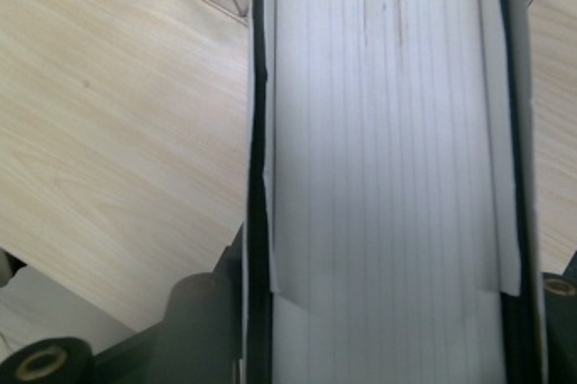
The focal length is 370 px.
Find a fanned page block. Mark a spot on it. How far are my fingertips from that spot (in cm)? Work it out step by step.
Where the fingertips would meet: pixel (351, 224), depth ≈ 11.2 cm
Fanned page block: pixel (390, 173), depth ≈ 7.0 cm
Ahead = object depth - fingertip depth = 7.0 - 11.2 = -4.2 cm
Right of the fingertips ≈ 0.4 cm
Down from the fingertips ≈ -1.2 cm
Distance = √(ahead² + right² + down²) = √((-4.2)² + 0.4² + (-1.2)²) = 4.4 cm
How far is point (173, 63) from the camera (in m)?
0.29
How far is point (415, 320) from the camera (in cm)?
6.8
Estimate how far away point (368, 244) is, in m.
0.07
